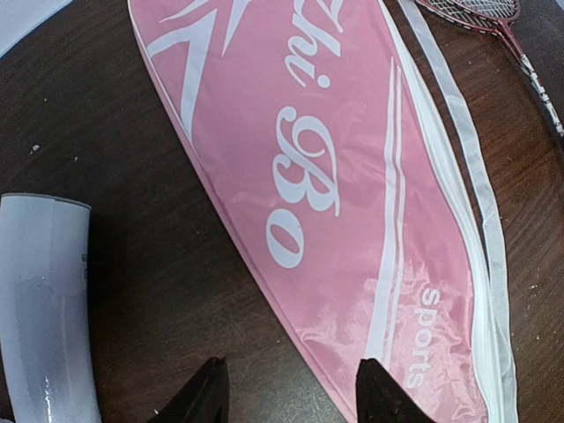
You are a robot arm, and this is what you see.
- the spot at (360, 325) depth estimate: 181 mm
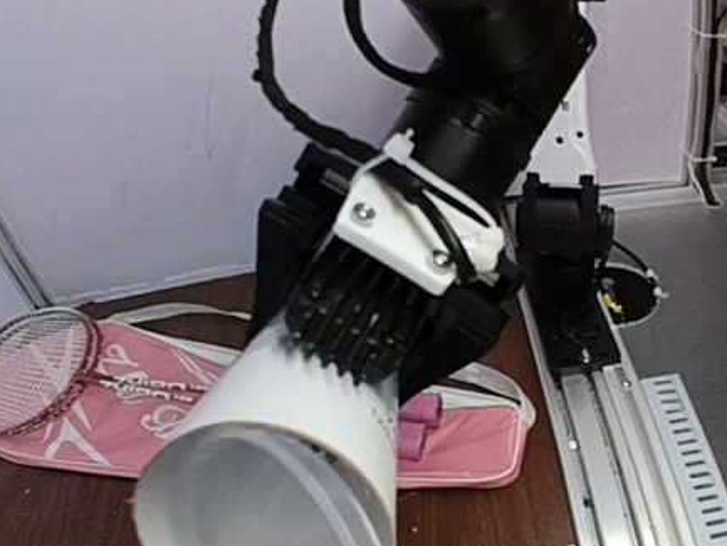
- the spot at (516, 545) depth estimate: 372 mm
